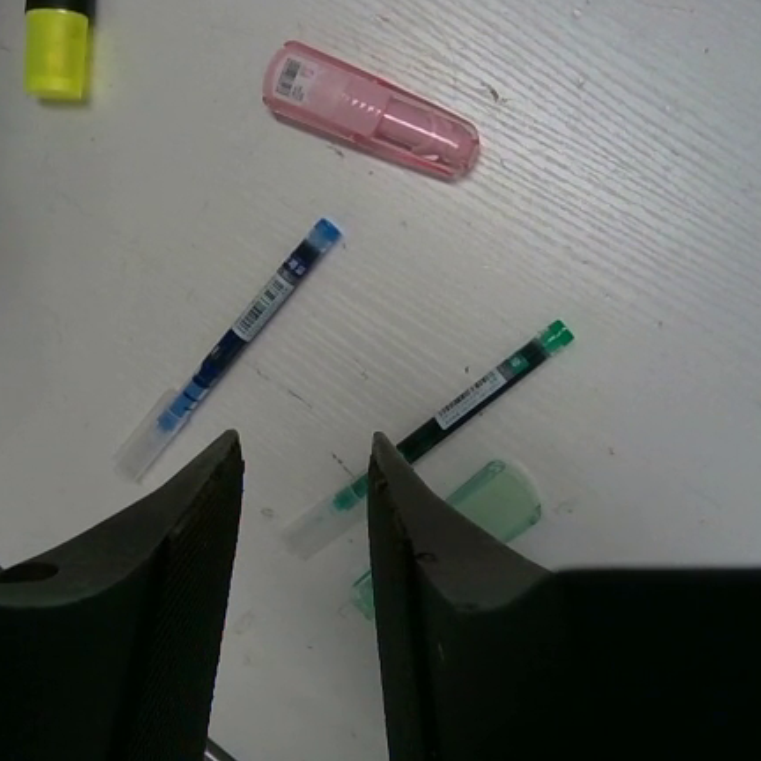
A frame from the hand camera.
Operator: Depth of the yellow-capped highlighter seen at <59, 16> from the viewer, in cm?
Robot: approximately 28.0 centimeters
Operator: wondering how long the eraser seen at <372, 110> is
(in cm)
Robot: approximately 8.7 centimeters
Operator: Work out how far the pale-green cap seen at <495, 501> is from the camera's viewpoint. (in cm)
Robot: approximately 25.6 centimeters
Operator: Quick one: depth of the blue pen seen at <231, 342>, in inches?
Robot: approximately 11.1 inches
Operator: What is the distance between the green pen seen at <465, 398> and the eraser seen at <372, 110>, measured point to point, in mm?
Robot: approximately 112 millimeters
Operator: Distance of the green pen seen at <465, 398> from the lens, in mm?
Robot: approximately 260 millimeters
